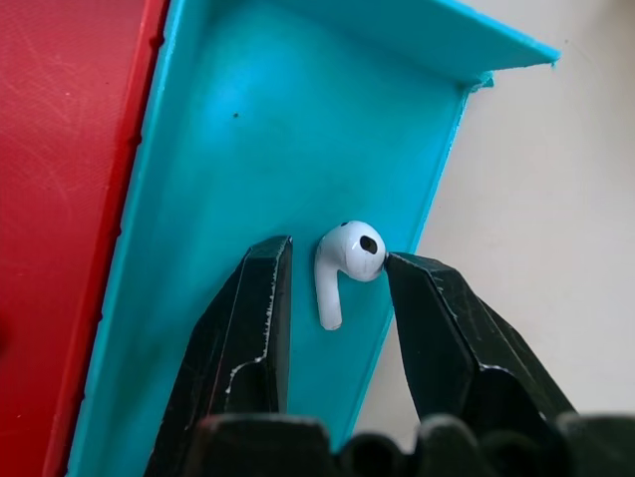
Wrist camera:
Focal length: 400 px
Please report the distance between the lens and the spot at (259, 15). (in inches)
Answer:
3.6
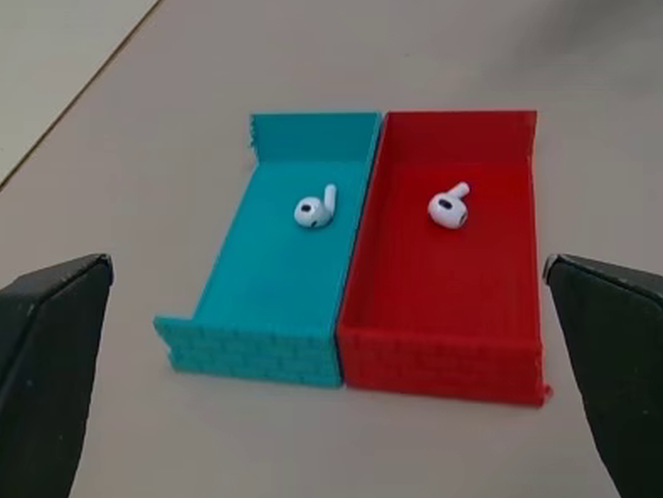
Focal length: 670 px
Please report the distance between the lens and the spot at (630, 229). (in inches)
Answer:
11.5
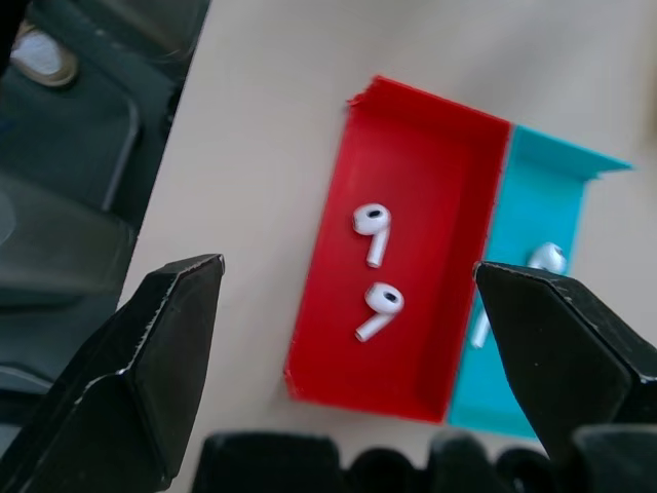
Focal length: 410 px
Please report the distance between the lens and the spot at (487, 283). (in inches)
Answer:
3.8
